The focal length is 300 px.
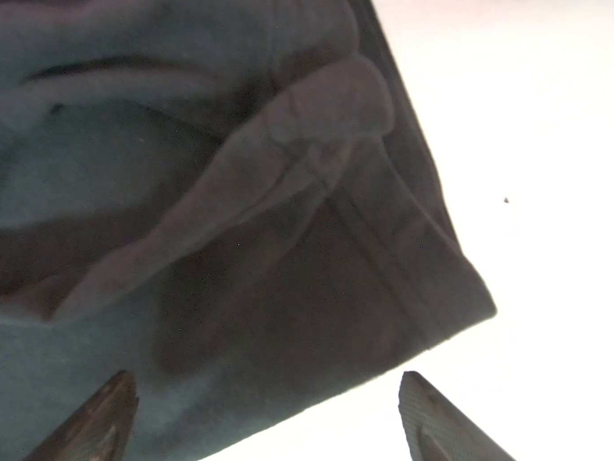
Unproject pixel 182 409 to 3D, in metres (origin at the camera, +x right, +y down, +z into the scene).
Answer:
(-0.045, 0.060, 0.105)

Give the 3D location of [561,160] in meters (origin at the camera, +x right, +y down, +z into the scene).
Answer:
(0.084, -0.022, 0.114)

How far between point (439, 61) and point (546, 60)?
1.35 inches

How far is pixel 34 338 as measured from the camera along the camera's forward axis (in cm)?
9.9

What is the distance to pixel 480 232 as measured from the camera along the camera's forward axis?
114mm

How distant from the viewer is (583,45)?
0.362ft

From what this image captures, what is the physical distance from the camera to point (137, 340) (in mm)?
103

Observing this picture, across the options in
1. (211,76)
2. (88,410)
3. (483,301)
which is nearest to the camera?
(88,410)

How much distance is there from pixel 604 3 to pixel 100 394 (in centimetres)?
19.0

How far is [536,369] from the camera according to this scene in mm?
120

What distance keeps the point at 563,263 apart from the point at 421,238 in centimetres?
5.0

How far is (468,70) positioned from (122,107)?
4.69 inches

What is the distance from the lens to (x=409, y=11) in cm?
10.5

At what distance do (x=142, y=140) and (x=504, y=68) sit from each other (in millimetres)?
125

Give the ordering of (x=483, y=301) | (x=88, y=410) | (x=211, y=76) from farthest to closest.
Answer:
(x=483, y=301) > (x=211, y=76) > (x=88, y=410)

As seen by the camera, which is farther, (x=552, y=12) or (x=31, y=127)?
(x=552, y=12)

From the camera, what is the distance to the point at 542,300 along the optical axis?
118 mm

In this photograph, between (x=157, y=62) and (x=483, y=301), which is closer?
(x=157, y=62)

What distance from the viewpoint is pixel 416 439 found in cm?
9.4

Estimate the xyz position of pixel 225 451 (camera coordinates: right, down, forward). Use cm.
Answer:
(-3.2, 7.8, 11.4)

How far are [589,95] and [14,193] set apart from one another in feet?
0.654

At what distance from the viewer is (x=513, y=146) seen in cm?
11.2

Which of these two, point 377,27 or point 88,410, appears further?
point 377,27
